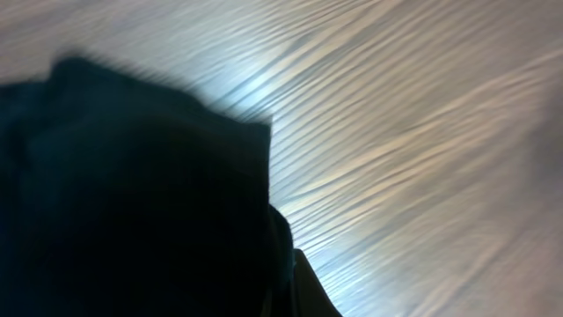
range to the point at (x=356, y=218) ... 27.4 cm
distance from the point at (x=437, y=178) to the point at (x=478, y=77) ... 11.9 cm
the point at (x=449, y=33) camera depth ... 29.3 cm
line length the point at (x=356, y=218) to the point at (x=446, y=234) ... 10.7 cm
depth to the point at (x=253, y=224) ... 24.9 cm
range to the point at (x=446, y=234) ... 29.9 cm
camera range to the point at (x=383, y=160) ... 27.9 cm
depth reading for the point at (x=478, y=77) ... 30.3 cm
